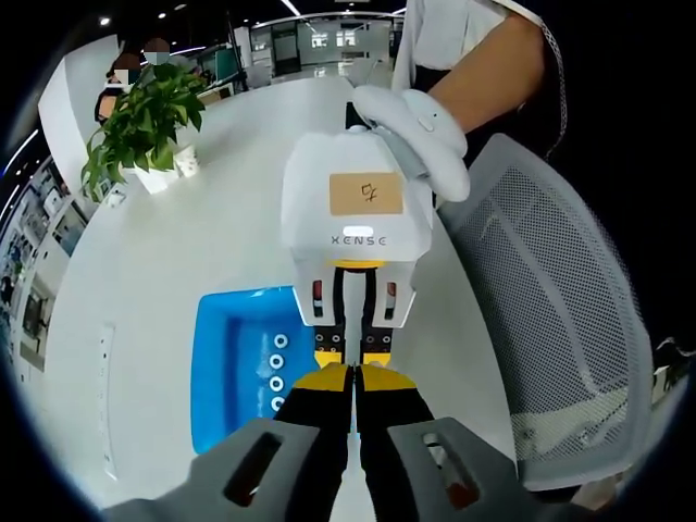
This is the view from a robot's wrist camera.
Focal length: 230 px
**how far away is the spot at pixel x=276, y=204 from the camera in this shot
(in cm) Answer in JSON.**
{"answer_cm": 36}

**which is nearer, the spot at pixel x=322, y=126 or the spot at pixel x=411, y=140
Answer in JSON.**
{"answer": "spot at pixel x=411, y=140"}

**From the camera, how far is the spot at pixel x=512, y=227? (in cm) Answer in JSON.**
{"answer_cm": 24}

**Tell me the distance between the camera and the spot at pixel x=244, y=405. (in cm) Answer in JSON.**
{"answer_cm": 18}

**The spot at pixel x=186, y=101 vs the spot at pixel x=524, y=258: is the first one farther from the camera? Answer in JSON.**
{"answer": true}

